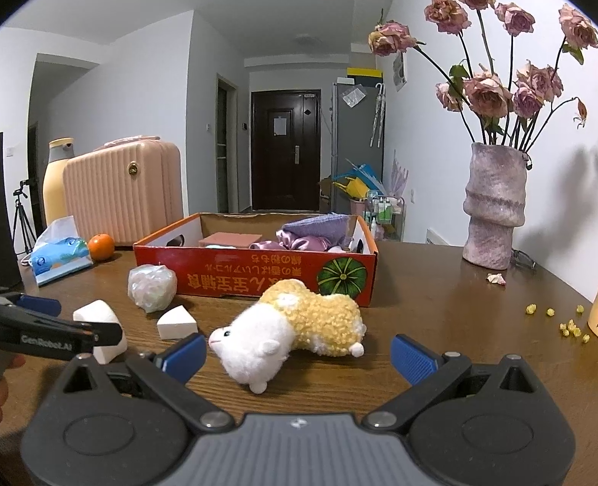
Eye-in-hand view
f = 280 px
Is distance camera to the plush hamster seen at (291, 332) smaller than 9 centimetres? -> Nope
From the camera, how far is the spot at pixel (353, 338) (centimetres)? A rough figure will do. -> Around 23 centimetres.
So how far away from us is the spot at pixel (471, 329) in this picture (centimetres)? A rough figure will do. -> 28 centimetres.
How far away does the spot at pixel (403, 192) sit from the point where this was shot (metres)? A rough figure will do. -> The camera is 2.04 metres from the spot at pixel (403, 192).
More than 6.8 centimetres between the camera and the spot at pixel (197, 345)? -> Yep
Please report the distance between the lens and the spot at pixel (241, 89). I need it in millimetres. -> 4073 millimetres from the camera.
